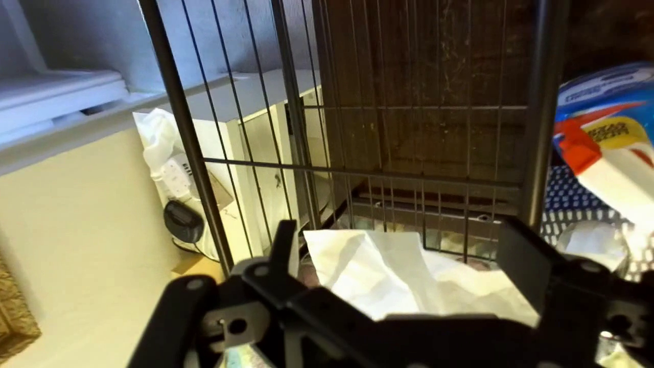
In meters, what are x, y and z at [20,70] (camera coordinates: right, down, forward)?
(-1.817, -0.682, 2.209)

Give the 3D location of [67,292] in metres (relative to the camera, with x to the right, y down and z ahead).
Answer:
(-0.716, 0.290, 1.026)

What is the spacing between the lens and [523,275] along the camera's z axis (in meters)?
0.140

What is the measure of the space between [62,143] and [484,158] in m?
1.068

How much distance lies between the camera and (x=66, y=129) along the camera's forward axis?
1.115 m

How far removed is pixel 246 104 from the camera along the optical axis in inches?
43.31

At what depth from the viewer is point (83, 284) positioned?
3.459 ft

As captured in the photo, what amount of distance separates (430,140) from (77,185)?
94.0 cm

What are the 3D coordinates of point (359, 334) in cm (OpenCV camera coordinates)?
(0.7, 3.2, 8.0)

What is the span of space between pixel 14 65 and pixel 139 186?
177.5 cm

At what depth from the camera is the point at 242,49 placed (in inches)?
62.61

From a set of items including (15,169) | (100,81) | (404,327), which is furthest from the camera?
(100,81)

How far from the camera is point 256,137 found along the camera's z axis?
102.3 centimetres

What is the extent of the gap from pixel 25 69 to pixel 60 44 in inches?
10.09

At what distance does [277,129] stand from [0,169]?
0.678 metres

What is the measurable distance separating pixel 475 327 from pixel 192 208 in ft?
3.663

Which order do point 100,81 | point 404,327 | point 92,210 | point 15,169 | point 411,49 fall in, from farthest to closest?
point 100,81 → point 92,210 → point 15,169 → point 411,49 → point 404,327

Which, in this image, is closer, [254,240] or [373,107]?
[373,107]

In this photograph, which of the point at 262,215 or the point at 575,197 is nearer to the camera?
the point at 575,197

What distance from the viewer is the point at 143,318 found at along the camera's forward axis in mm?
1208

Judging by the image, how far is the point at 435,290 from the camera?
0.267 metres

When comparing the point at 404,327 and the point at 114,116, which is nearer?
the point at 404,327

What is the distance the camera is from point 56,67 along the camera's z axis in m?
2.345
